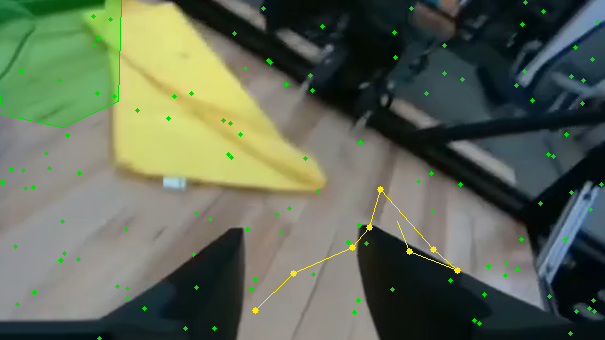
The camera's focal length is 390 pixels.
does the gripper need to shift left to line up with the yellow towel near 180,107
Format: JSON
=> {"result": true}
